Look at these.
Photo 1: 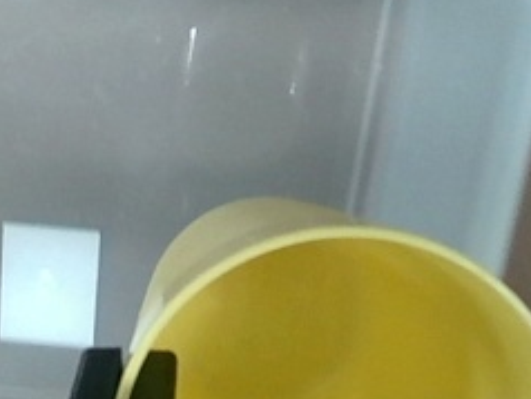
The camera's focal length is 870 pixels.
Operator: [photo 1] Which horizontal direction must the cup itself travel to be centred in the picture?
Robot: Left.
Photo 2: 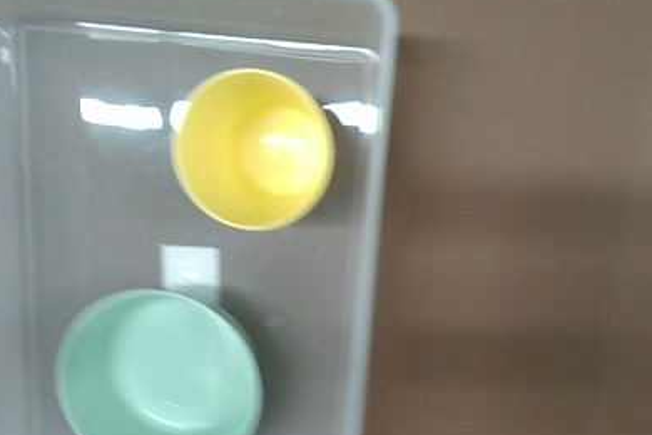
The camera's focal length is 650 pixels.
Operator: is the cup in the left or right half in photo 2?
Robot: Left.
